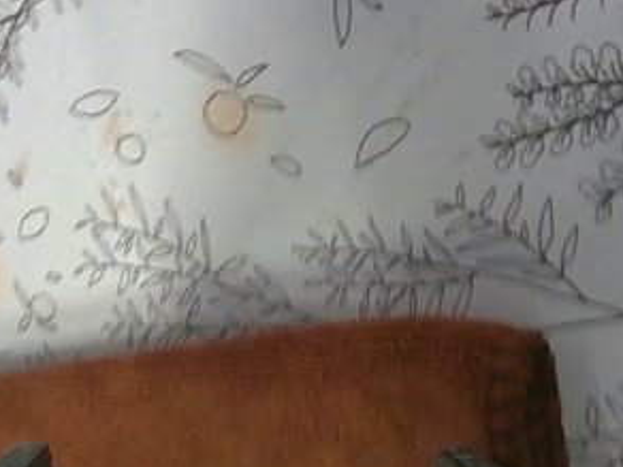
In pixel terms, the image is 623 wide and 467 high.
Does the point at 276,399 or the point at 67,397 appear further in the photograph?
the point at 67,397

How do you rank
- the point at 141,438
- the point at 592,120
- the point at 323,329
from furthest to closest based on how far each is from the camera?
the point at 141,438 > the point at 323,329 > the point at 592,120

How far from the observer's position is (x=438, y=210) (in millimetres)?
155

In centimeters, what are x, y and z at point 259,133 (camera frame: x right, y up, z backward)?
(-0.9, 1.7, -16.6)

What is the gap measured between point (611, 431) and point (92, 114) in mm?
110

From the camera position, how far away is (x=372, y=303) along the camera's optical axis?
16.5cm

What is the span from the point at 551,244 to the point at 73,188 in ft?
0.31

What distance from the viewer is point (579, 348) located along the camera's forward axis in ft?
0.50

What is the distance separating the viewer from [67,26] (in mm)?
178

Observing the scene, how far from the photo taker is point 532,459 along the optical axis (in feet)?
0.50

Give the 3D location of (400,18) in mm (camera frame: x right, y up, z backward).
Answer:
(13, 33, -150)

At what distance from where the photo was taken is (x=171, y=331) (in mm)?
186

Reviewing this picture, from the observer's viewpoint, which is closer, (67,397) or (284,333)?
(284,333)

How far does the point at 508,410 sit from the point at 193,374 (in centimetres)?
6.3

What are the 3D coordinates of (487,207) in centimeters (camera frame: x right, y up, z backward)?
(2.8, 0.4, -15.2)

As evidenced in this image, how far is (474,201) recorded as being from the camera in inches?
6.00

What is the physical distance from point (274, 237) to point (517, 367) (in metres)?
0.05

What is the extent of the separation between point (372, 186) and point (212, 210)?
0.107 ft

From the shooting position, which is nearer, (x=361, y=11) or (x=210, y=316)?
(x=361, y=11)

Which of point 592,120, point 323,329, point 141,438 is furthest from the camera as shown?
point 141,438

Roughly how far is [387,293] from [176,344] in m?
0.05

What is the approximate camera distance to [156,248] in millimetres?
182

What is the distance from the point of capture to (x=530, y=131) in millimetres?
146
